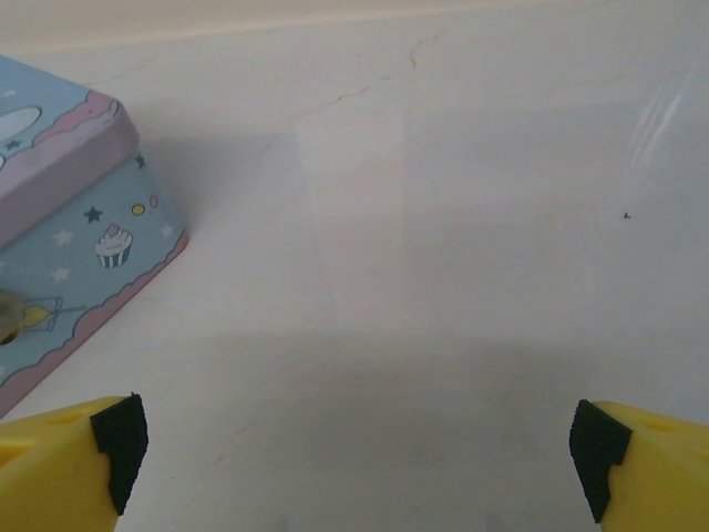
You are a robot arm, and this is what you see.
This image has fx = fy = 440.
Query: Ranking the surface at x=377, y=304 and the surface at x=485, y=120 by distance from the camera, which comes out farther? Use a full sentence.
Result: Checking the surface at x=377, y=304 against the surface at x=485, y=120, the farther from the camera turns out to be the surface at x=485, y=120.
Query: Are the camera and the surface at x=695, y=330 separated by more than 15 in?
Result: no
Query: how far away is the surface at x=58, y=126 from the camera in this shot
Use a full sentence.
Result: The distance from the camera to the surface at x=58, y=126 is 6.3 in.
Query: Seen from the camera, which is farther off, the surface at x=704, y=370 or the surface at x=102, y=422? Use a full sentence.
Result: Between the surface at x=704, y=370 and the surface at x=102, y=422, the more distant from the lens is the surface at x=704, y=370.
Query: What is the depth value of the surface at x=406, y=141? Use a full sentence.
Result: Along the camera's viewing axis, the surface at x=406, y=141 is 10.0 in out.
